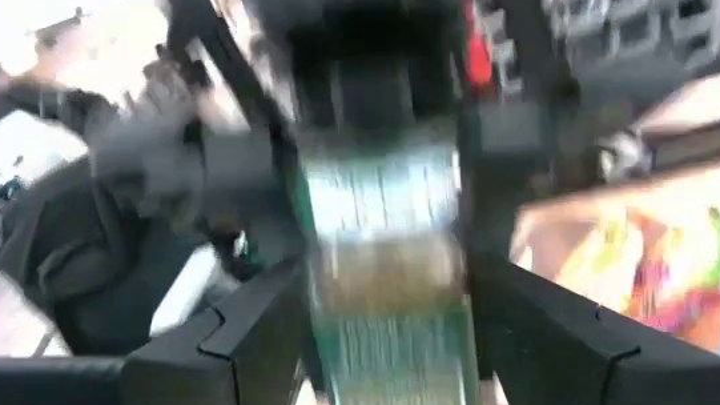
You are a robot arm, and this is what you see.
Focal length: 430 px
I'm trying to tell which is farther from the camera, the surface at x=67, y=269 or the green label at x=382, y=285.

the surface at x=67, y=269

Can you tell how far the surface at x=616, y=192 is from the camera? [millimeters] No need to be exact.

approximately 553 millimeters

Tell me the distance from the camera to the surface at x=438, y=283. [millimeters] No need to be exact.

approximately 99 millimeters

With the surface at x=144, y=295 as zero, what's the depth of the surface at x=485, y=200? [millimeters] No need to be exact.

approximately -1068 millimeters

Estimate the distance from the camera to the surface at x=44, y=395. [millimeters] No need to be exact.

approximately 35 millimeters

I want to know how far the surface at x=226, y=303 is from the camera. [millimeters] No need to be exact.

approximately 75 millimeters

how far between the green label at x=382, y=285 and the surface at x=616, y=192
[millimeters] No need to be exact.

approximately 556 millimeters

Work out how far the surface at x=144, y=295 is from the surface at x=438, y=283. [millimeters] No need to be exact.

approximately 1291 millimeters

